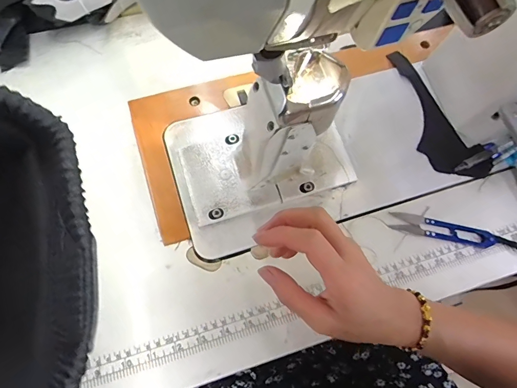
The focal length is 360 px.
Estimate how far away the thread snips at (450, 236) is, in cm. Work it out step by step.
Edge pixels: (393, 216), (496, 239)
True size ≈ 12.3 cm
Apparent size = √((496 − 393)² + (239 − 216)²) = 106 px
Distance = focal length × true size ÷ apparent size = 360 × 12.3 ÷ 106 = 41.8 cm
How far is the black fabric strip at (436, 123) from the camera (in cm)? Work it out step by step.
Edge pixels: (387, 55), (488, 174)
True size ≈ 20.6 cm
Apparent size = √((488 − 387)² + (174 − 55)²) = 156 px
Distance = focal length × true size ÷ apparent size = 360 × 20.6 ÷ 156 = 47.5 cm
